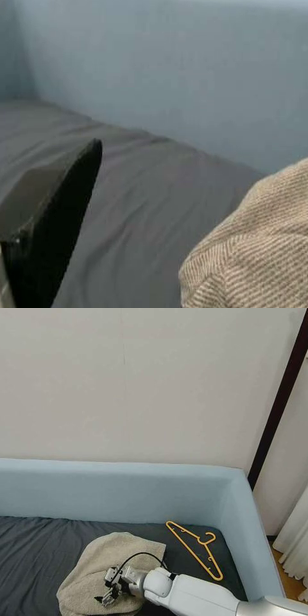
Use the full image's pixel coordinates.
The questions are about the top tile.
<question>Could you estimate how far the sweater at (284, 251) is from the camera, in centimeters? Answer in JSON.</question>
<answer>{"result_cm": 36.3}</answer>
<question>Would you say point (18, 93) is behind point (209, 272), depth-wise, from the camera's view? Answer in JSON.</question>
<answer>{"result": true}</answer>
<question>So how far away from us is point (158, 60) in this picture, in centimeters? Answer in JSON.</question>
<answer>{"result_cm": 90.8}</answer>
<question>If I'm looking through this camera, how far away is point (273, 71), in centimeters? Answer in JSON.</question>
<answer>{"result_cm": 74.4}</answer>
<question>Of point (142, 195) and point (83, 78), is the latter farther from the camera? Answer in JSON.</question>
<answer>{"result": true}</answer>
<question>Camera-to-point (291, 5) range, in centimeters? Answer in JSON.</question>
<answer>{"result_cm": 69.3}</answer>
